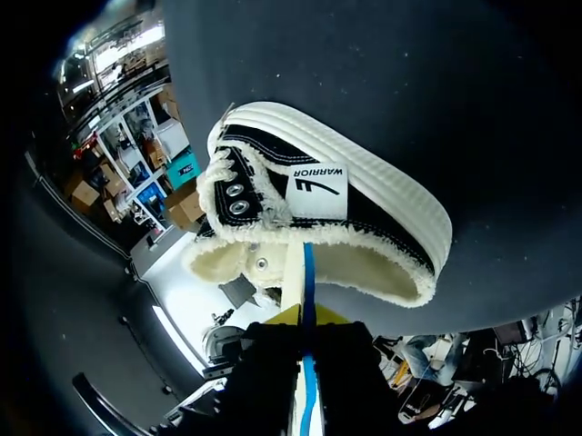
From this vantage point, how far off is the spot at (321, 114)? about 0.123 m
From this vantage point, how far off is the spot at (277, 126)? about 0.126 m
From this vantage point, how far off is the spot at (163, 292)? about 2.758 m
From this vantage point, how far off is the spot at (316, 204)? about 0.104 m
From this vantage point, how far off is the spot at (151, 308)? about 2.209 m
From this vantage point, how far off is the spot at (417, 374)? about 1.087 m
